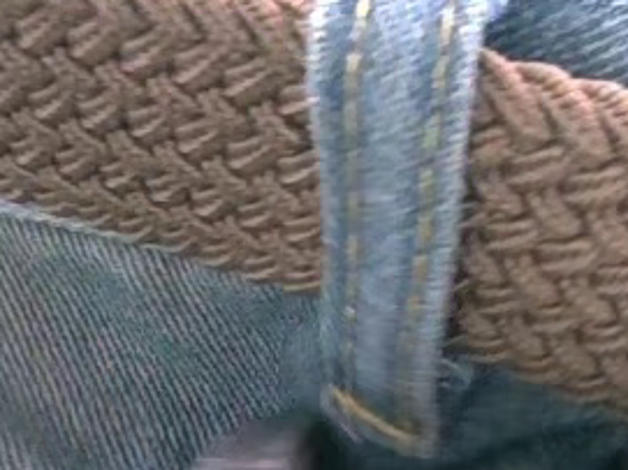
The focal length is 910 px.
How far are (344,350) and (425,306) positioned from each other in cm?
1.1

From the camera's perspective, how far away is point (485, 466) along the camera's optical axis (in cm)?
8.6

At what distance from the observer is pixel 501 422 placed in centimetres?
8.4

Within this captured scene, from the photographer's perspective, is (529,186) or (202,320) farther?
(202,320)

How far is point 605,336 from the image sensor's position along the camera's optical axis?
2.98 inches

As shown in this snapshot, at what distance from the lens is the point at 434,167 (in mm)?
76

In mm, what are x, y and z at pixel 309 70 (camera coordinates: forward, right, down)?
(80, 0, -14)

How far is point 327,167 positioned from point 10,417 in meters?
0.047

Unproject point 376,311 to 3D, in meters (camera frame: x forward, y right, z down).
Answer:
(0.081, 0.006, 0.007)

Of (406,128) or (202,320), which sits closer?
(406,128)

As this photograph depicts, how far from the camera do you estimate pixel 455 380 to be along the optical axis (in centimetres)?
8.3

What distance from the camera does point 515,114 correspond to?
7.7 cm

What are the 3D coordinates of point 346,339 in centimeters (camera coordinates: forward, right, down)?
(8.5, 0.3, 1.0)

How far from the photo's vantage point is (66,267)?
104 millimetres

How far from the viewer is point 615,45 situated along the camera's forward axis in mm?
86

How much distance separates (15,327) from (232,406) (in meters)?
0.026

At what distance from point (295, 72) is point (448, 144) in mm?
17

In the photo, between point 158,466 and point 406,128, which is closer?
point 406,128

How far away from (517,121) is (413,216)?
0.012 metres

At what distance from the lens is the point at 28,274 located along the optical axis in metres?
0.105

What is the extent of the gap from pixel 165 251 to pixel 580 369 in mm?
45
